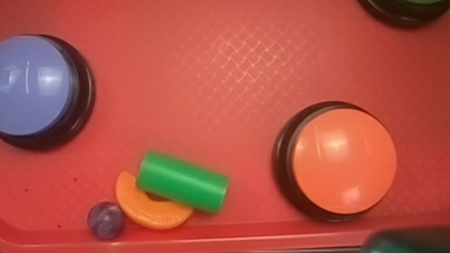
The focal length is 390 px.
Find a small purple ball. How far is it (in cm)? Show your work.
Pixel: (105, 219)
Endpoints: (106, 202), (106, 239)
Apparent size = 239 - 202 = 37 px
True size ≈ 2.7 cm
Distance = focal length × true size / apparent size = 390 × 2.7 / 37 = 28.5 cm
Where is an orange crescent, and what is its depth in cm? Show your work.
Pixel: (152, 207)
Endpoints: (115, 187), (180, 225)
Apparent size = √((180 - 115)² + (225 - 187)²) = 75 px
True size ≈ 5.7 cm
Distance = focal length × true size / apparent size = 390 × 5.7 / 75 = 29.6 cm
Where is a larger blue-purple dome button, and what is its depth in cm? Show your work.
Pixel: (31, 88)
Endpoints: (32, 36), (32, 149)
Apparent size = 149 - 36 = 113 px
True size ≈ 8.5 cm
Distance = focal length × true size / apparent size = 390 × 8.5 / 113 = 29.3 cm
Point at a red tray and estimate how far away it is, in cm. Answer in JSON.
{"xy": [202, 7], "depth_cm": 31.8}
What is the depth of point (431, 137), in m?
0.31
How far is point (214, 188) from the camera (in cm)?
28.7
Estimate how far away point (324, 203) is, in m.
0.28
